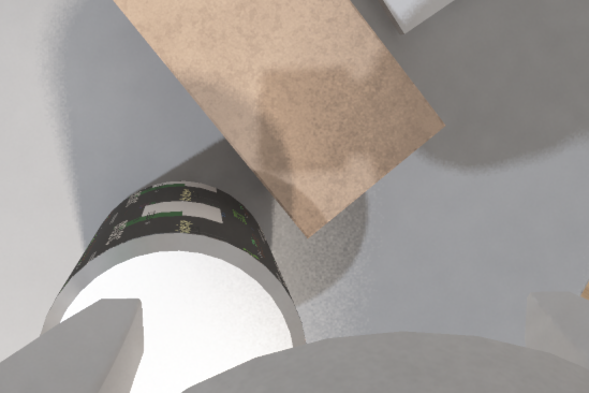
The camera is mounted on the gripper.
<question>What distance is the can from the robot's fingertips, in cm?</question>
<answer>7.0 centimeters</answer>
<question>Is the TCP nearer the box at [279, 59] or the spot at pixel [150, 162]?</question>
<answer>The box at [279, 59]</answer>
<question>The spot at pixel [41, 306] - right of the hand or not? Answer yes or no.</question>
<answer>No</answer>
